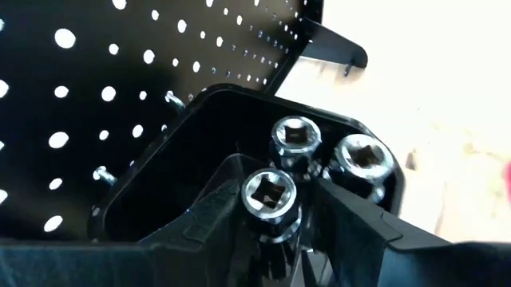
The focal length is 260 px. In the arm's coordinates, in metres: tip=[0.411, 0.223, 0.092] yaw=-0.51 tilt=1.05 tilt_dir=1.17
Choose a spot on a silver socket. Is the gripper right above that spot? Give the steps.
Silver socket: at (268, 194)
Going straight down, the gripper lands at: (281, 190)
Offset right in the image: about -0.004 m
Offset up in the image: about -0.008 m
Image right, in the arm's axes = (cos(yaw), sin(yaw)) = (cos(-0.51), sin(-0.51)) = (0.873, -0.488)
Image up, in the arm's axes = (-sin(yaw), cos(yaw)) = (0.488, 0.873)
Move = offset right * image right + offset up * image up = -0.004 * (0.873, -0.488) + (-0.008) * (0.488, 0.873) = (-0.007, -0.005) m
Goal = tip + move = (0.411, 0.223) + (-0.007, -0.005) = (0.404, 0.218) m
Distance to move = sqrt((-0.007)^2 + (-0.005)^2) = 0.009 m
Lined up (within 0.02 m)? 0.009 < 0.02, so yes
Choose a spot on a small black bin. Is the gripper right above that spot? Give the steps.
Small black bin: at (192, 151)
Going straight down, the gripper lands at: (281, 190)
Offset right in the image: about -0.048 m
Offset up in the image: about 0.032 m
Image right, in the arm's axes = (cos(yaw), sin(yaw)) = (cos(-0.51), sin(-0.51)) = (0.873, -0.488)
Image up, in the arm's axes = (-sin(yaw), cos(yaw)) = (0.488, 0.873)
Move = offset right * image right + offset up * image up = -0.048 * (0.873, -0.488) + 0.032 * (0.488, 0.873) = (-0.026, 0.051) m
Goal = tip + move = (0.411, 0.223) + (-0.026, 0.051) = (0.385, 0.274) m
Distance to move = sqrt((-0.026)^2 + 0.051^2) = 0.057 m
Lined up (within 0.02 m)? 0.057 >= 0.02, so no
